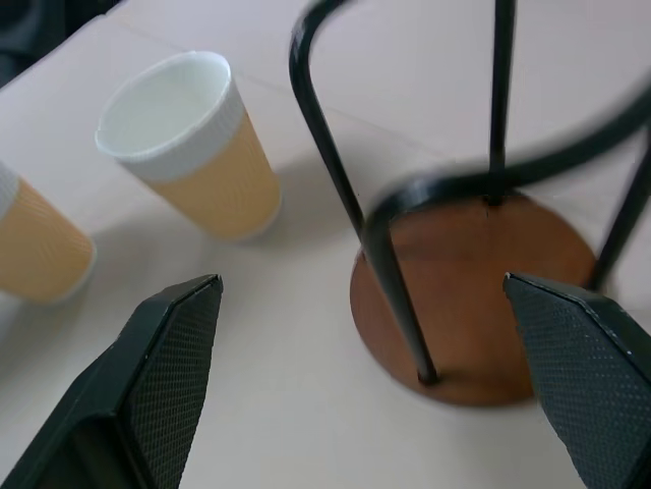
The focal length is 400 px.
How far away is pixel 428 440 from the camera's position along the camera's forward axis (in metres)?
0.158

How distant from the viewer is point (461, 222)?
19.9cm

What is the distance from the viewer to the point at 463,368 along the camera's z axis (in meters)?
0.165

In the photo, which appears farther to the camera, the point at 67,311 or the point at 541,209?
the point at 67,311

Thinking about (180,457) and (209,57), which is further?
(209,57)

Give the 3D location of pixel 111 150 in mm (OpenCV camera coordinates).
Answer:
(-103, -47, 196)

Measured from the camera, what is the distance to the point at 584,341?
0.235 ft

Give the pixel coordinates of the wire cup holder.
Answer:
(478, 296)

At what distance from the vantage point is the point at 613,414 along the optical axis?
6.5 centimetres

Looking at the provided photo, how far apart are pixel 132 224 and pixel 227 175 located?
4.82 inches

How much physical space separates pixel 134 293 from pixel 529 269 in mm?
225

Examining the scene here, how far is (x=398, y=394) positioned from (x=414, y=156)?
140 mm

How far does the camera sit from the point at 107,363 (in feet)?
0.205

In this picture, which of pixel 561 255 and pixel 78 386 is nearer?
pixel 78 386

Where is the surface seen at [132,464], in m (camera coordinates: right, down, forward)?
(-0.028, 0.032, 0.059)

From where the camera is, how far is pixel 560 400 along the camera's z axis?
79mm

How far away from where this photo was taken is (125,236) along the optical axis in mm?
285
